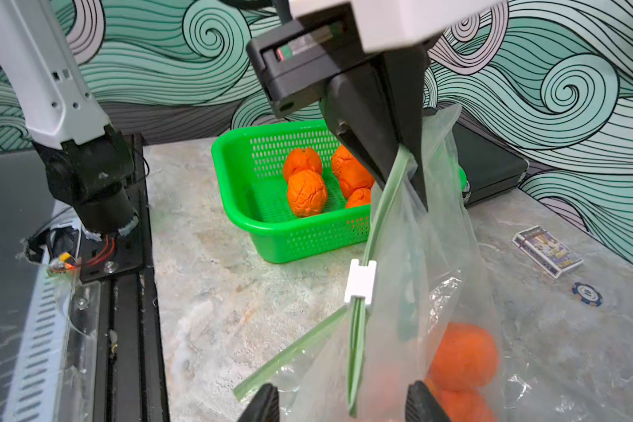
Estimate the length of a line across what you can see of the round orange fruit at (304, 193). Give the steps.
Actual size ≈ 6.3 cm
Opposite edges: (286, 198), (325, 188)
Apparent size = √((325 - 286)² + (198 - 188)²) = 40 px
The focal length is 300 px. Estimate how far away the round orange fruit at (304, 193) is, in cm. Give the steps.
Distance = focal length × actual size / apparent size = 300 × 6.3 / 40 = 47.2 cm
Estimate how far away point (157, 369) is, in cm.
31.5
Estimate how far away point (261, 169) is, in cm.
55.2
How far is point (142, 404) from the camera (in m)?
0.29
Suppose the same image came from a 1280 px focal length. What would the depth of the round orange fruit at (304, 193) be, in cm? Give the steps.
Distance = focal length × actual size / apparent size = 1280 × 6.3 / 40 = 201.6 cm
